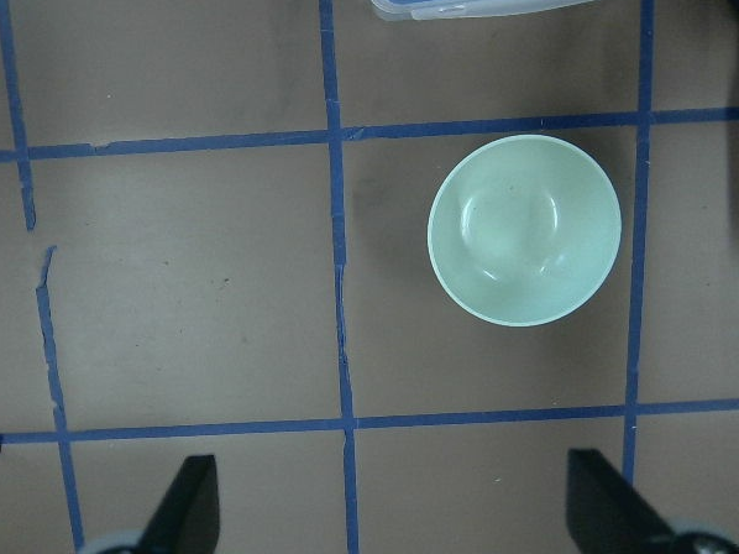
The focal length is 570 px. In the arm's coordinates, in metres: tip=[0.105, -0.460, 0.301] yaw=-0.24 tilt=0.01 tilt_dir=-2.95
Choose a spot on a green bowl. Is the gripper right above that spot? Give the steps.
Green bowl: at (525, 214)
Spot straight below the gripper: (366, 284)
Error right in the picture ≈ 0.126 m
Error up in the picture ≈ 0.053 m
Picture right, in the arm's axes = (cos(yaw), sin(yaw)) = (cos(-0.24), sin(-0.24)) = (0.971, -0.238)
Picture up, in the arm's axes = (-sin(yaw), cos(yaw)) = (0.238, 0.971)
Move = error right · picture right + error up · picture up = 0.126 · (0.971, -0.238) + 0.053 · (0.238, 0.971) = (0.135, 0.021) m
Goal = tip + move = (0.105, -0.460) + (0.135, 0.021) = (0.240, -0.439) m
Distance to move = √(0.135² + 0.021²) = 0.137 m
Lined up (within 0.02 m)? 0.137 ≥ 0.02, so no
